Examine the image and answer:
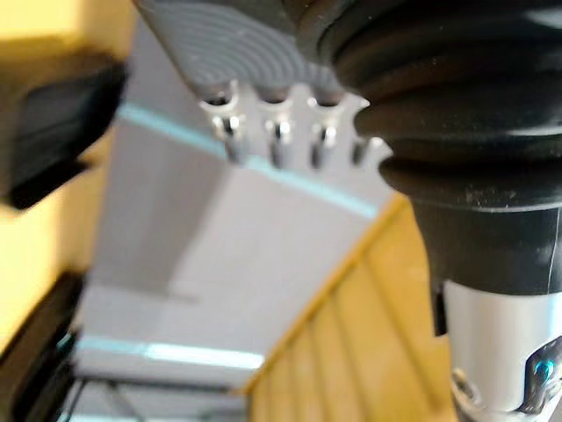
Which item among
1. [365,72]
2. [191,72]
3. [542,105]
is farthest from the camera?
[191,72]

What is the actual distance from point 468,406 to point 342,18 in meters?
0.110

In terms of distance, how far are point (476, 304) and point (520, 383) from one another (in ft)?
0.078

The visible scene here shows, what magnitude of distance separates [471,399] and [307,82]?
12.0 centimetres

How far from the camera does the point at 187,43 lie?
77mm

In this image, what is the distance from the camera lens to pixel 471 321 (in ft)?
0.236

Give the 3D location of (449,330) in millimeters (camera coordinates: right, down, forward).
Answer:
(48, 33, 81)

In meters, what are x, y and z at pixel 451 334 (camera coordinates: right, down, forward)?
(0.049, 0.035, 0.081)

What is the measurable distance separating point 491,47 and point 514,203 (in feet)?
0.084

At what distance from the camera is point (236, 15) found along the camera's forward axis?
6.9cm

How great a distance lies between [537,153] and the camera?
0.045 m

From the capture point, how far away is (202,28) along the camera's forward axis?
0.236 feet

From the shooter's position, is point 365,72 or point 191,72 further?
point 191,72

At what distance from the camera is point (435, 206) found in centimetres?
6.1

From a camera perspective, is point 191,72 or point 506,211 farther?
point 191,72

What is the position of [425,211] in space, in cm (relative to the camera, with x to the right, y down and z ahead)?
(3.4, -0.2, 6.7)

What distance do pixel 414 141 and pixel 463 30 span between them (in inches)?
0.84

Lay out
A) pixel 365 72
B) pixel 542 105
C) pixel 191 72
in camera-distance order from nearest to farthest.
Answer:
pixel 542 105, pixel 365 72, pixel 191 72

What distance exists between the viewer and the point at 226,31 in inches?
2.88

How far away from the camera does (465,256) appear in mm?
65

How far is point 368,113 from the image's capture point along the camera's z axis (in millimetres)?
65

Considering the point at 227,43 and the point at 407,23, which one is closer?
the point at 407,23
